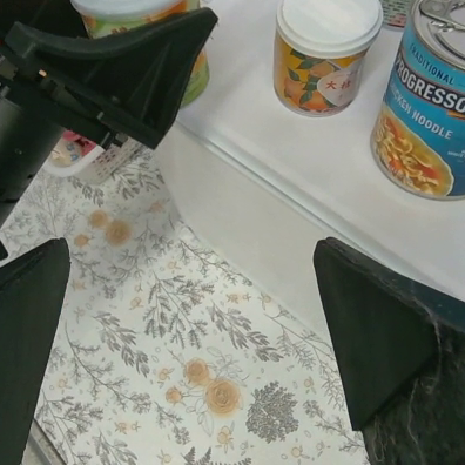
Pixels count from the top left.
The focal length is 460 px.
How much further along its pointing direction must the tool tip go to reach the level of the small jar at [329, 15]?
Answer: 189mm
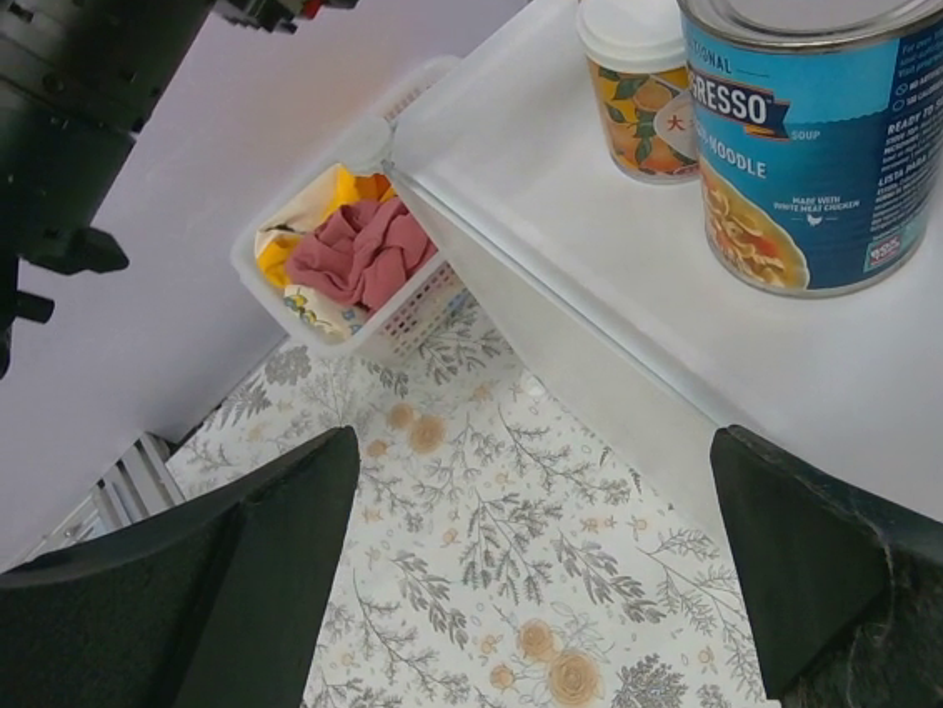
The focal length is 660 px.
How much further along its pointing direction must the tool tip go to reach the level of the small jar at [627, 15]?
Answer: 180mm
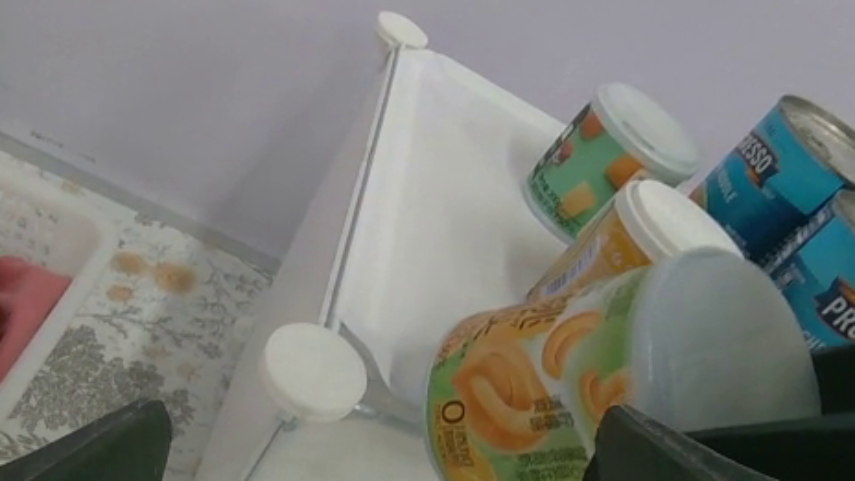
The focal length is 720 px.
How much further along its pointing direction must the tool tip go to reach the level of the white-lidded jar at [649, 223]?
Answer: 130mm
